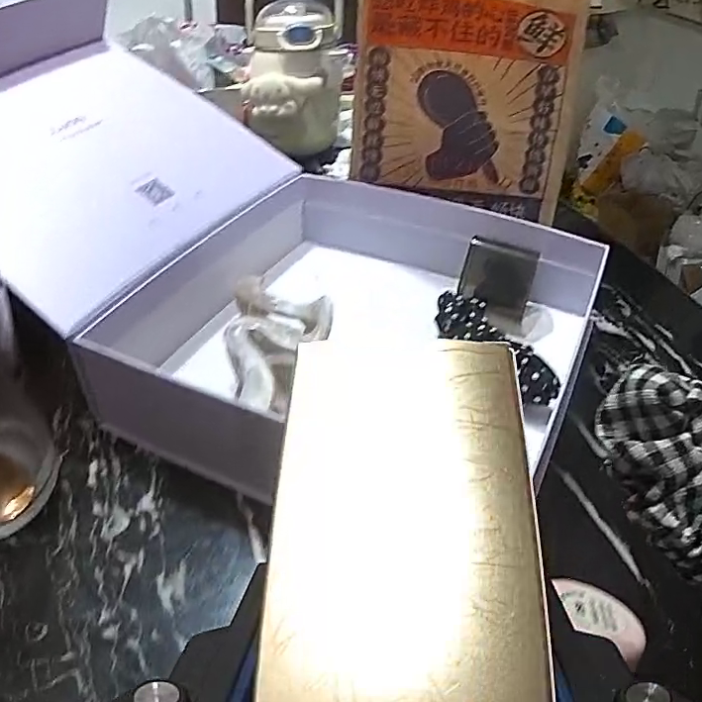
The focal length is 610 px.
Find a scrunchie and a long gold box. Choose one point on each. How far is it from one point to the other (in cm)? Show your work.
Scrunchie: at (686, 475), depth ≈ 12.0 cm
Long gold box: at (401, 624), depth ≈ 8.6 cm
Difference in the image plane ≈ 6.4 cm
Depth difference = 12.0 - 8.6 = 3.4 cm
Distance = √(difference in the image plane² + depth difference²) = √(6.4² + 3.4²) = 7.2 cm
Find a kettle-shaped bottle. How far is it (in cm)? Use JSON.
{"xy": [294, 61], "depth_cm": 48.8}
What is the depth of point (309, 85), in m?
0.49
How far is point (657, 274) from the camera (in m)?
0.45
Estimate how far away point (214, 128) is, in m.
0.38
